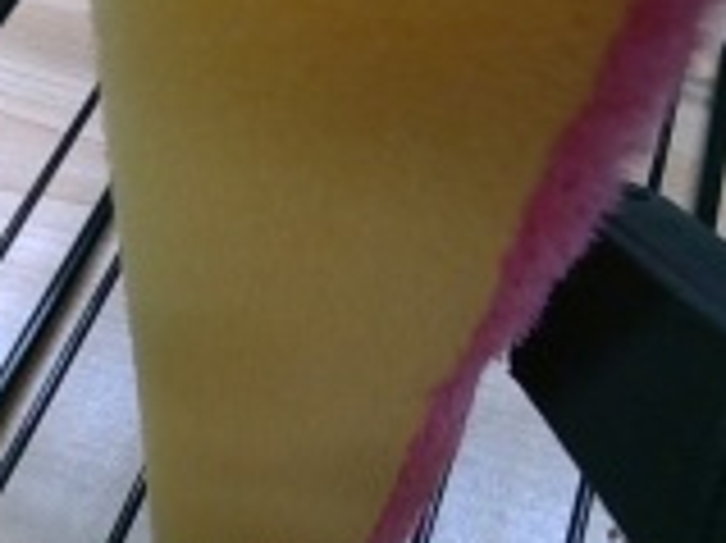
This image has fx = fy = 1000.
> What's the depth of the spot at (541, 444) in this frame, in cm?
Approx. 17.9 cm
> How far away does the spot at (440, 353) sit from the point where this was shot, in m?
Approx. 0.079 m
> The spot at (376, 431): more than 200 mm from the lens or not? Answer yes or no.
No
